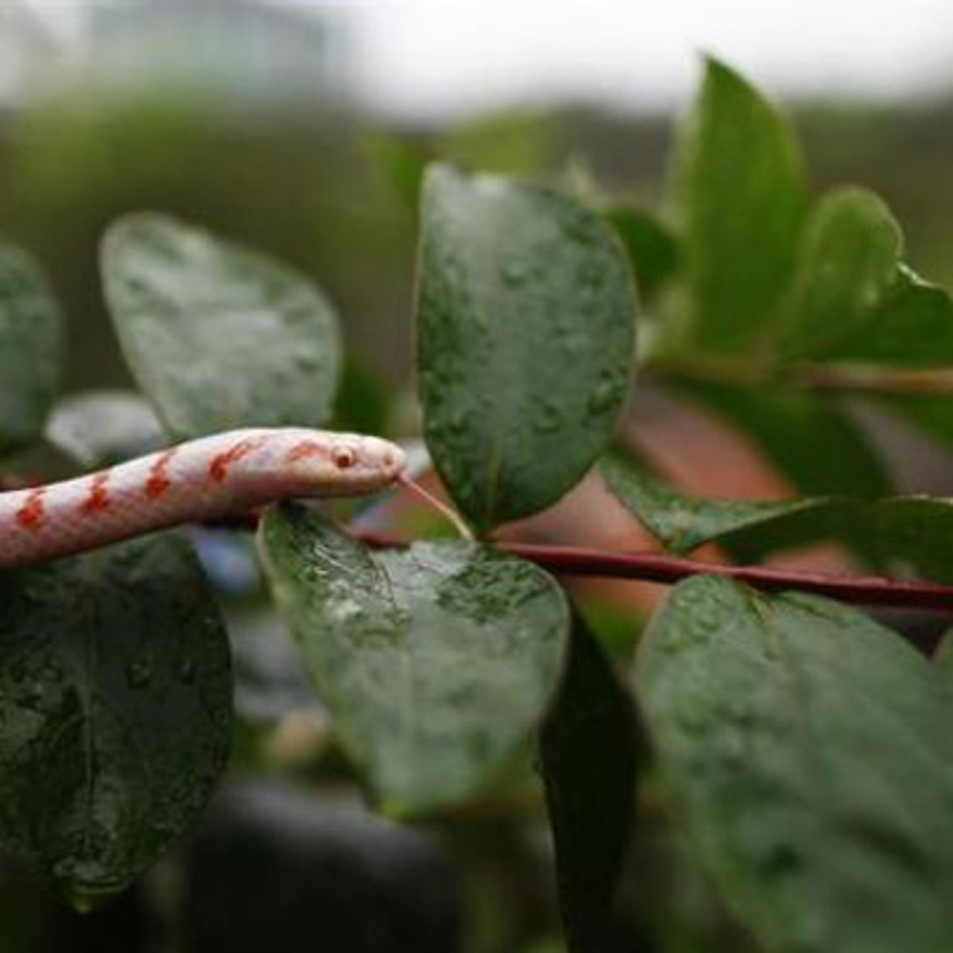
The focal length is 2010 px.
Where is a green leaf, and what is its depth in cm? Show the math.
Location: (90, 708)
Opposite edges: (71, 897), (114, 548)
Size in pixels = sqrt((114 - 71)**2 + (897 - 548)**2) = 352 px
Actual size ~ 4.0 cm
Depth = focal length * actual size / size in pixels = 2010 * 4.0 / 352 = 22.8 cm
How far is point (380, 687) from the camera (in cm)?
19.7
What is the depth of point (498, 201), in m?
0.267
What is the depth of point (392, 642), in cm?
20.5
